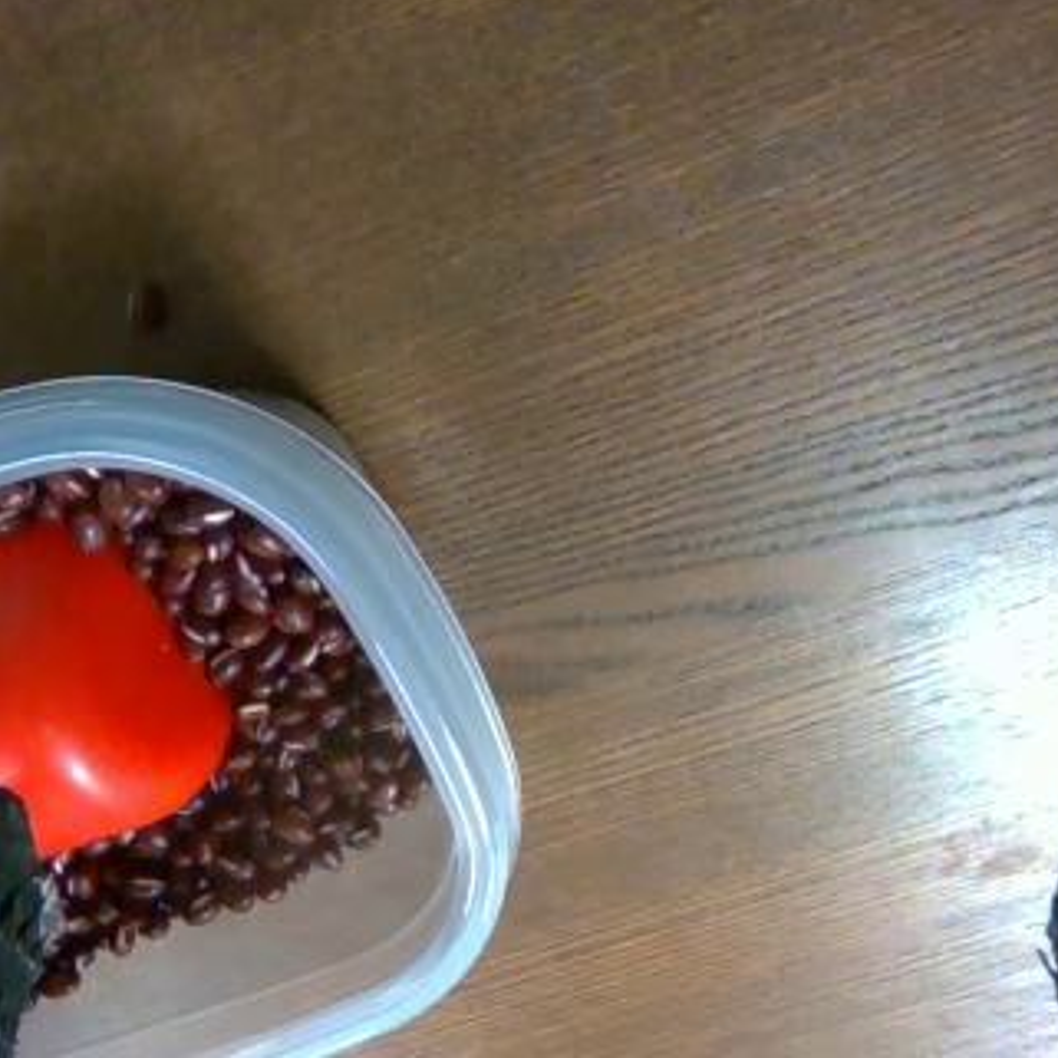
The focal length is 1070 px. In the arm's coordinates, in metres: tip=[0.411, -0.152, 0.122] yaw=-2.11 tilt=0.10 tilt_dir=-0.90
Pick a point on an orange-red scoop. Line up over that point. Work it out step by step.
Orange-red scoop: pixel (57, 700)
Where the gripper would land: (544, 427)
Offset right in the image ~ -0.077 m
Offset up in the image ~ -0.027 m
Image right, in the arm's axes = (cos(yaw), sin(yaw)) = (cos(-2.11), sin(-2.11)) = (-0.513, -0.858)
Image up, in the arm's axes = (-sin(yaw), cos(yaw)) = (0.858, -0.513)
Move = offset right * image right + offset up * image up = -0.077 * (-0.513, -0.858) + (-0.027) * (0.858, -0.513) = (0.016, 0.080) m
Goal = tip + move = (0.411, -0.152) + (0.016, 0.080) = (0.427, -0.072) m
Length of the move = sqrt(0.016**2 + 0.080**2) = 0.082 m
Lined up already (within 0.02 m)? 0.082 >= 0.02, so no
